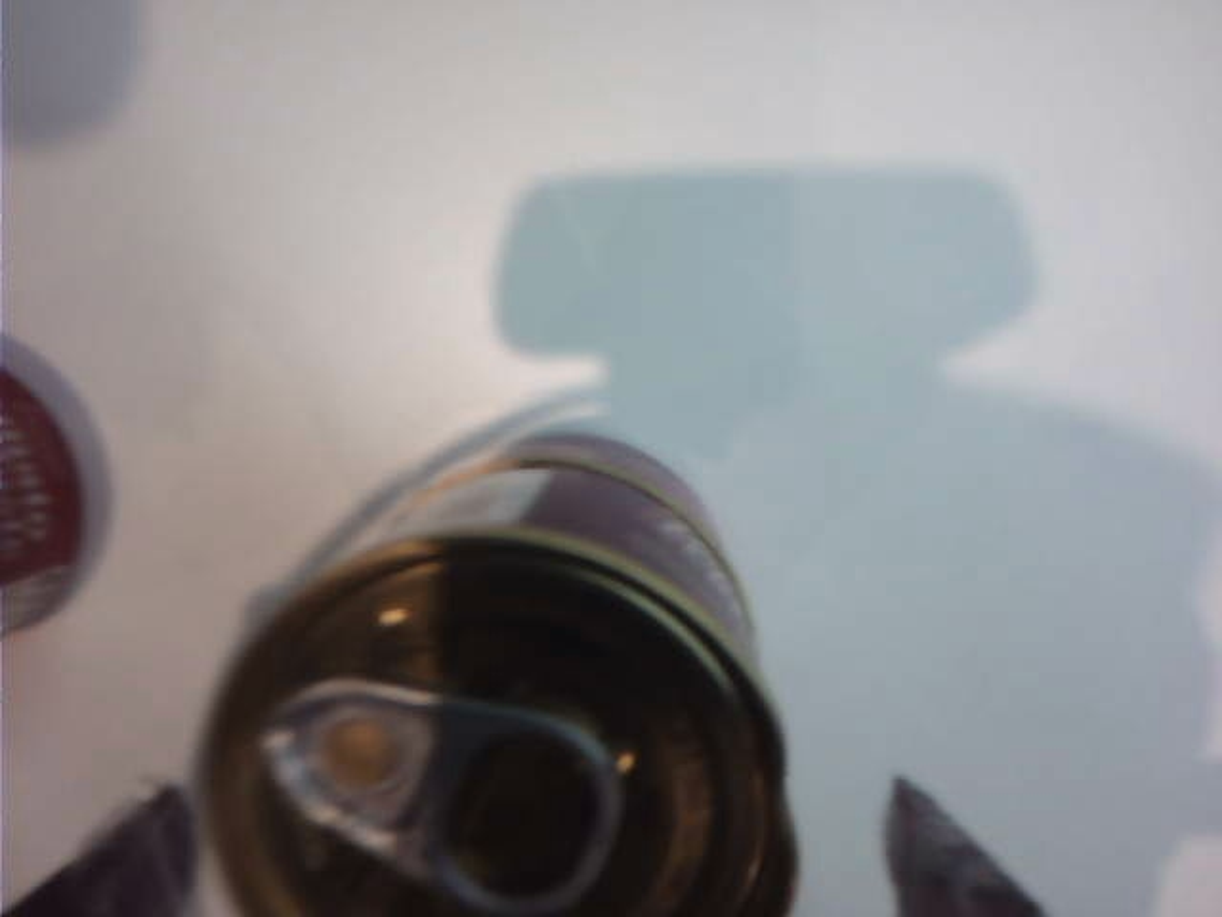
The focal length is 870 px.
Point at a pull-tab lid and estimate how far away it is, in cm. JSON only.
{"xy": [430, 782], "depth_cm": 8.0}
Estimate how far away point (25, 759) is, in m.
0.159
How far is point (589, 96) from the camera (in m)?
0.137
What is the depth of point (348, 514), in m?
0.150
